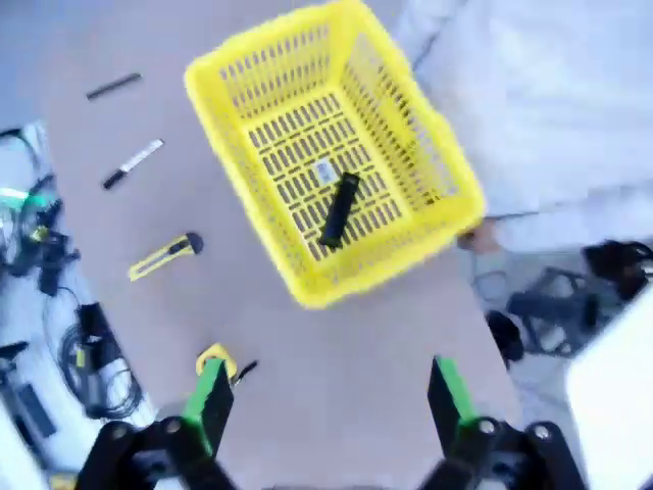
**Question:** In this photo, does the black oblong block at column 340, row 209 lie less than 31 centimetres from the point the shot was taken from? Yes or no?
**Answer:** No

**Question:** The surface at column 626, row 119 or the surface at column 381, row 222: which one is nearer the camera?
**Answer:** The surface at column 626, row 119.

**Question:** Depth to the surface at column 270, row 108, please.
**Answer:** Close to 58.1 centimetres.

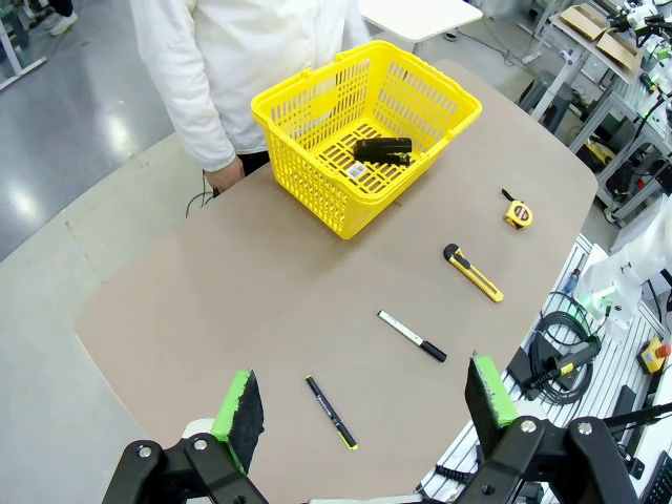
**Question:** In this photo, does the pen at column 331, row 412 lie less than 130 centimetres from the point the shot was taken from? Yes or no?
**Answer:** Yes

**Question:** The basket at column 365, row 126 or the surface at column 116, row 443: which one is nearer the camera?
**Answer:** The basket at column 365, row 126.

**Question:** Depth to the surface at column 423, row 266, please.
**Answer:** Close to 68.0 centimetres.

